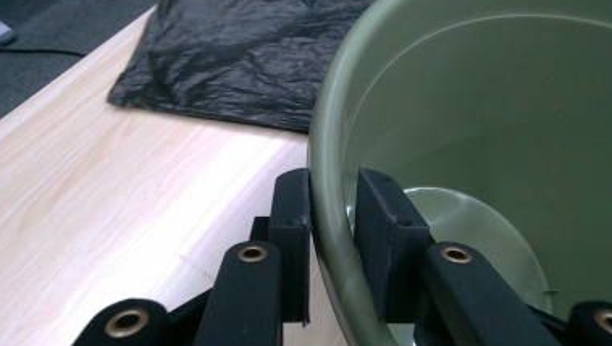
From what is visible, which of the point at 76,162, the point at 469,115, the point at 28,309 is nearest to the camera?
the point at 469,115

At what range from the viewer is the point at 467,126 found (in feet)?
0.69

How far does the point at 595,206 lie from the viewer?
0.20 m

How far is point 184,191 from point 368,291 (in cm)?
25.9

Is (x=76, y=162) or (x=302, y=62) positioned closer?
(x=76, y=162)

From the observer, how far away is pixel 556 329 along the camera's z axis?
0.06 m

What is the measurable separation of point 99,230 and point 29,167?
0.332 feet

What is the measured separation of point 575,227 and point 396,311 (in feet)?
0.64

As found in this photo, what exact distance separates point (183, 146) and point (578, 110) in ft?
0.99

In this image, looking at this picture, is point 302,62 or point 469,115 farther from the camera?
point 302,62

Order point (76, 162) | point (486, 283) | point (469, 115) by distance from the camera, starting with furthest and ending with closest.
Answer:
point (76, 162)
point (469, 115)
point (486, 283)

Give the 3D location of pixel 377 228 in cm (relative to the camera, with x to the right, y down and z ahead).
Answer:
(1.7, 1.3, 8.4)

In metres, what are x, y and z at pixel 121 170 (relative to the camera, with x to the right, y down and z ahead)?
(-0.169, -0.002, 0.319)

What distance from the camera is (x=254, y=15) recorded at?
0.40 metres

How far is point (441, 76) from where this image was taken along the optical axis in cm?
18.9

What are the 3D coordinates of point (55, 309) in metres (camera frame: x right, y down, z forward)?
(-0.193, 0.105, 0.265)

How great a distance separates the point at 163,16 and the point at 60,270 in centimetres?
27.8

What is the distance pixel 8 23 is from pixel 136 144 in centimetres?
153.1

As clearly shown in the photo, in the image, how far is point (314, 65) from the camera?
372 mm

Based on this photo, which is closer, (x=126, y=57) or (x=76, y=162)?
(x=76, y=162)

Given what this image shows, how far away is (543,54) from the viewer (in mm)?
182

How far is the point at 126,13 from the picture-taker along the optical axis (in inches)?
53.97

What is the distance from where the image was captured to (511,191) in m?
0.22
